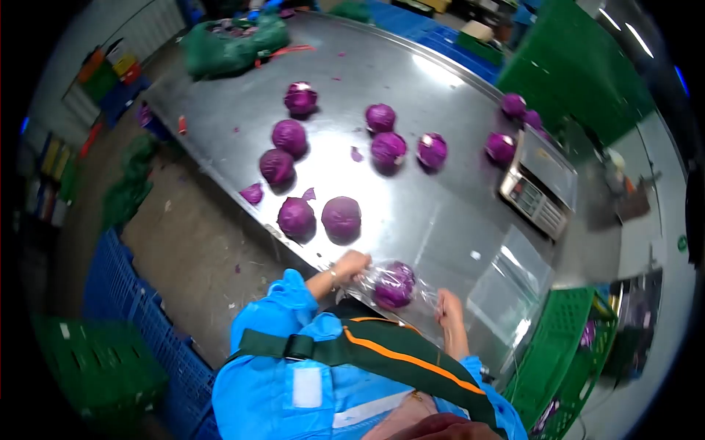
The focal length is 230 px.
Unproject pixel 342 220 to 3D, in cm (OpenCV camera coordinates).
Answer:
(-4.1, 1.8, 54.4)

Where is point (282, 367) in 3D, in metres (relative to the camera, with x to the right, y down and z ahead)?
(-0.076, 0.151, 0.173)

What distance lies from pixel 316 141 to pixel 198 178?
154.4 centimetres

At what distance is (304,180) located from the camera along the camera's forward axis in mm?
721

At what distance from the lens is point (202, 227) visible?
1467mm

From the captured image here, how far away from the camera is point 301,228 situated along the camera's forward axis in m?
0.568

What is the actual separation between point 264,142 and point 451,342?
0.828 m

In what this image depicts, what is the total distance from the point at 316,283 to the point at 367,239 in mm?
237

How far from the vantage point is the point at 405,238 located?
0.648 meters

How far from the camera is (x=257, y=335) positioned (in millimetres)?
216

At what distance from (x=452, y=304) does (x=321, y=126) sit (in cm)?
69.2

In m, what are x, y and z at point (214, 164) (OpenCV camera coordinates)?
(-0.535, -0.179, 0.690)

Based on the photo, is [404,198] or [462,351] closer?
[462,351]

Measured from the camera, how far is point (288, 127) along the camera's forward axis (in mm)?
629

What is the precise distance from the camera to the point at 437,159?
2.121ft

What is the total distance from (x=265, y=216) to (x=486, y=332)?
2.556ft

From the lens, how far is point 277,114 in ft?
2.539

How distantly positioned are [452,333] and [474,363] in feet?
0.315

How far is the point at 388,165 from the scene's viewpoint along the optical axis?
710 mm
